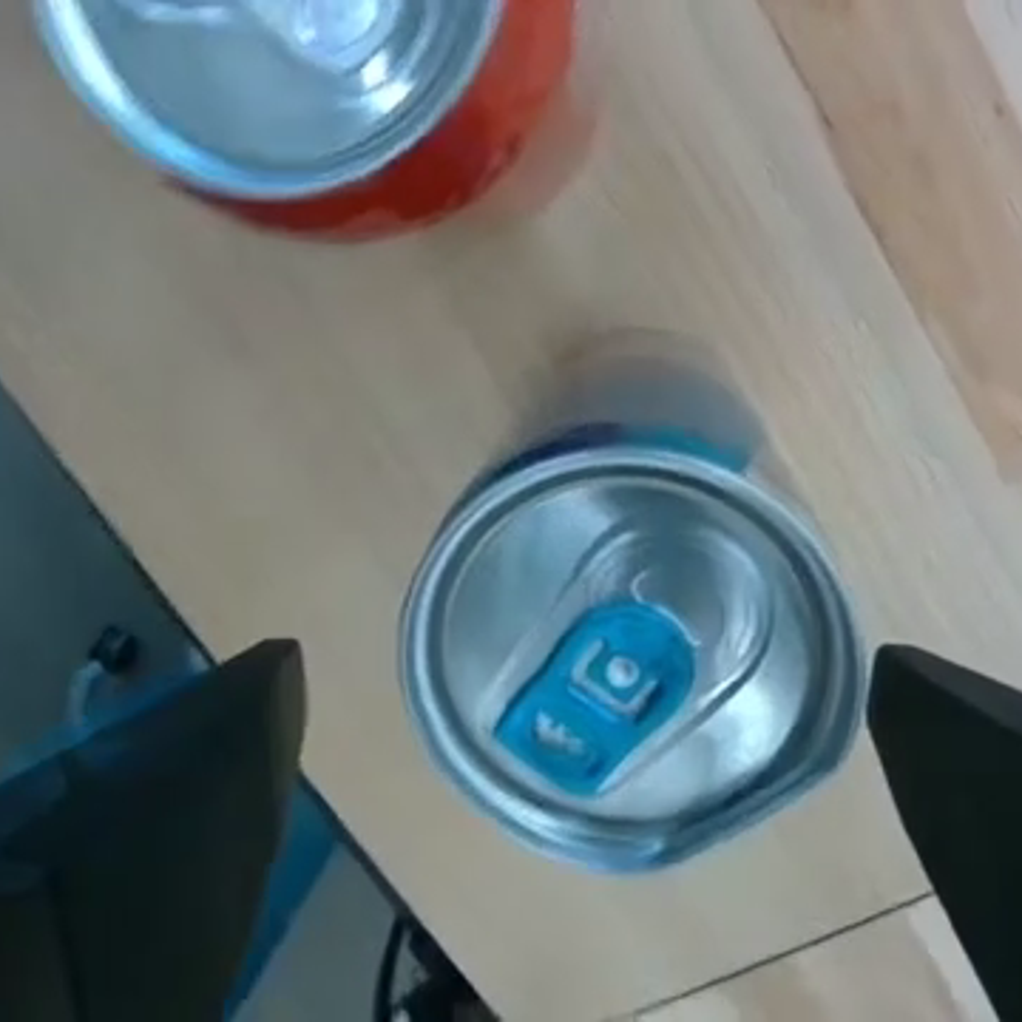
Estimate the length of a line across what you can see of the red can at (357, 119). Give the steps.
Real span: about 5.1 cm
Endpoints: (103, 119), (540, 119)
Apparent span = 540 - 103 = 437 px
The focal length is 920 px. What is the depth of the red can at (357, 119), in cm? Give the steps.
Depth = focal length * real span / apparent span = 920 * 5.1 / 437 = 10.7 cm
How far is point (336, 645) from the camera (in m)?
0.259
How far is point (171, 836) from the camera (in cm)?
7.2
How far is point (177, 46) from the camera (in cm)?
10.0
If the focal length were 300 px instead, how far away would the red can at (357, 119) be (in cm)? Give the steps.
Depth = focal length * real span / apparent span = 300 * 5.1 / 437 = 3.5 cm
